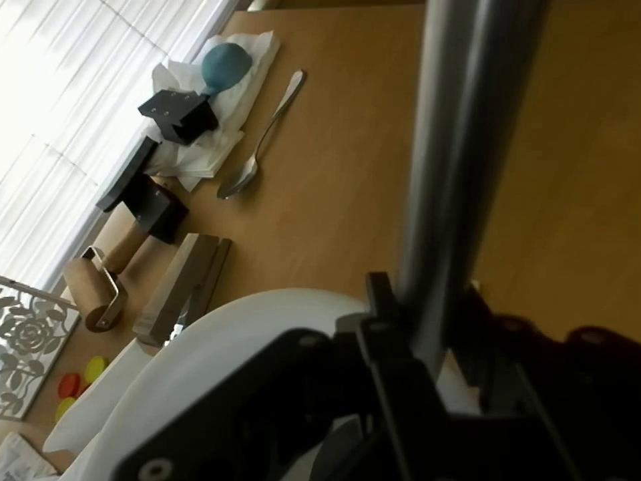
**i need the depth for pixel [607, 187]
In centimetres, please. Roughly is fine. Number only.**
36

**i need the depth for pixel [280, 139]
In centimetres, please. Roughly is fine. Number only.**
60

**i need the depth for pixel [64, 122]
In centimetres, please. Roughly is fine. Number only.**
70

